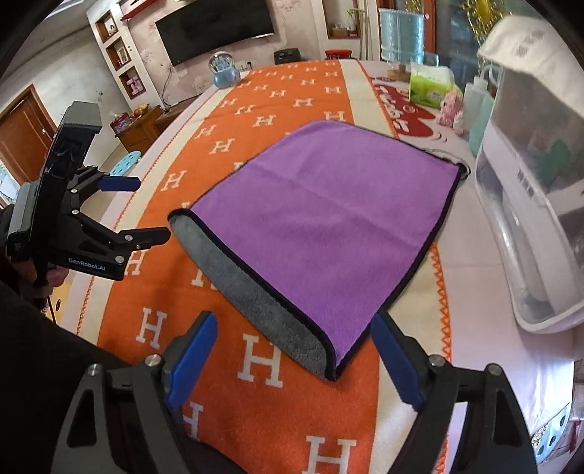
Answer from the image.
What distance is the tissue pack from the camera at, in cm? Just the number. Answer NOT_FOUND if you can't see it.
37.9
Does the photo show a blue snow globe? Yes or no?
Yes.
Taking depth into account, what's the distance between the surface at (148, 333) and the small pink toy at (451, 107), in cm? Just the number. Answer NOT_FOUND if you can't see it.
62.6
